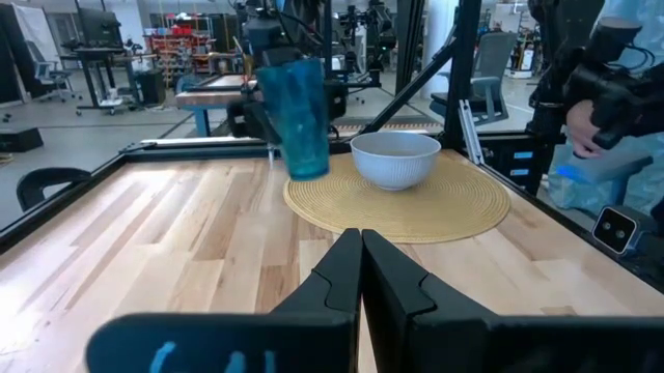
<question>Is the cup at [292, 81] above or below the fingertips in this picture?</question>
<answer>above</answer>
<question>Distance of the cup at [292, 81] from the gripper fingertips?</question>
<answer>about 359 mm</answer>
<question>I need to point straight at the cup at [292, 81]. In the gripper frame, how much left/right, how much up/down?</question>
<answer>66 mm left and 39 mm up</answer>
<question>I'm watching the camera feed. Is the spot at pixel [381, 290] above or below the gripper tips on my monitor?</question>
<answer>below</answer>
